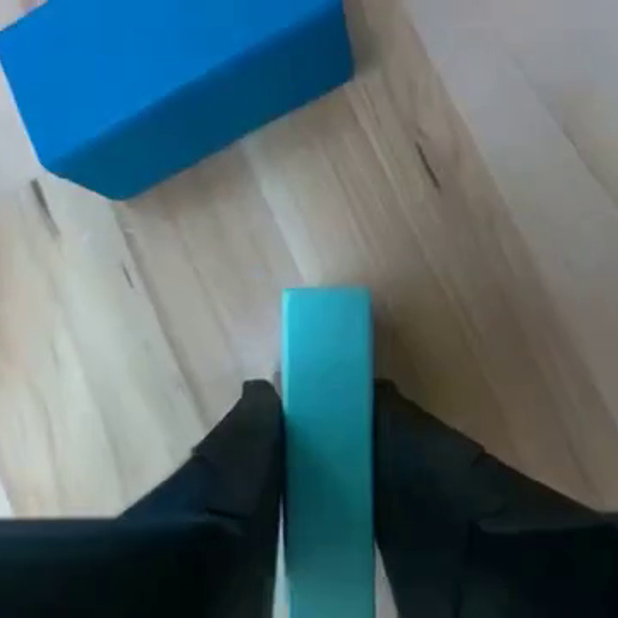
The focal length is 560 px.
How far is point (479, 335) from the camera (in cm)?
11.1
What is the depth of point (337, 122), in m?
0.118
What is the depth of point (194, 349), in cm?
12.4
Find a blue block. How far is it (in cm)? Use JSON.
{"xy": [148, 78], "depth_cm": 9.7}
